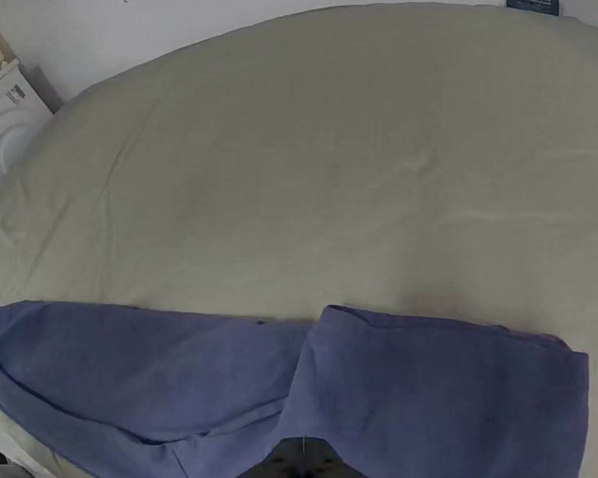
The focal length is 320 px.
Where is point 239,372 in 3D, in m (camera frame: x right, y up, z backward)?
(-0.044, -0.095, -0.218)

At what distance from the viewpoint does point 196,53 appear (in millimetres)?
831

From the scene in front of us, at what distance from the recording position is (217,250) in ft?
0.98

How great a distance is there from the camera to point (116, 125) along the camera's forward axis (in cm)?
61.9

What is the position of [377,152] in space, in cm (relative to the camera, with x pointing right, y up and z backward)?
(8.0, 9.2, -32.6)

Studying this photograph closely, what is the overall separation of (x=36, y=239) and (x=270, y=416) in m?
0.52

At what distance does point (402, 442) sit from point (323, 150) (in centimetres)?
29.1

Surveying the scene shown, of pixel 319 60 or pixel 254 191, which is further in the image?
pixel 319 60

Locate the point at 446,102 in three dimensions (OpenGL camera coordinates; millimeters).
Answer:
(178, 176, -358)

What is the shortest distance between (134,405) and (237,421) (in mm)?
99

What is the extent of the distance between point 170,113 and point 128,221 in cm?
26.6

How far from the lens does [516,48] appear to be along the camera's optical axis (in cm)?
44.1

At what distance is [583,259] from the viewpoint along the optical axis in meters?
0.20

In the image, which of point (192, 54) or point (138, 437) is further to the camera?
point (192, 54)

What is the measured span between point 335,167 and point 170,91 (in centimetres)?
50.9

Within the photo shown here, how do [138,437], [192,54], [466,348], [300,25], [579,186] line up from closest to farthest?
[466,348]
[138,437]
[579,186]
[300,25]
[192,54]

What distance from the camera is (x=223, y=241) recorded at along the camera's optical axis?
1.001 ft

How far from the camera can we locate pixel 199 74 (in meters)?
0.66

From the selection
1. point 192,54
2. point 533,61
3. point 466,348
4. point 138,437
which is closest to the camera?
point 466,348

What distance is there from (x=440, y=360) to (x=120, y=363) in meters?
0.26

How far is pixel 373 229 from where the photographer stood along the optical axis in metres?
0.27

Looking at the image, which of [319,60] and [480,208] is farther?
[319,60]

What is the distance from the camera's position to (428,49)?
474 mm
